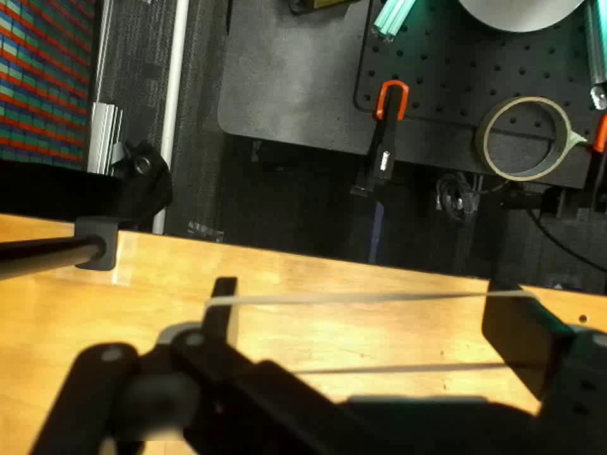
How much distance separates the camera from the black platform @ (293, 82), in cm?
49.5 cm

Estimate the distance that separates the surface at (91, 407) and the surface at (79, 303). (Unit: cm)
45.9 cm

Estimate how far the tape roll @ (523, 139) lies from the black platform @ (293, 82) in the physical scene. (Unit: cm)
24.5 cm

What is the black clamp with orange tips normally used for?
It is normally used to hold things firmly in place.

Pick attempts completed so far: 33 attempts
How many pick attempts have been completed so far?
33 attempts have been completed so far.

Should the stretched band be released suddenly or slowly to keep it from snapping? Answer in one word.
Slowly

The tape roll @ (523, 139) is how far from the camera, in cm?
49.2 cm

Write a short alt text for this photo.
A rubber band is stretched between dark gripper fingers above a wooden surface, with a clamp and a roll of tape nearby.

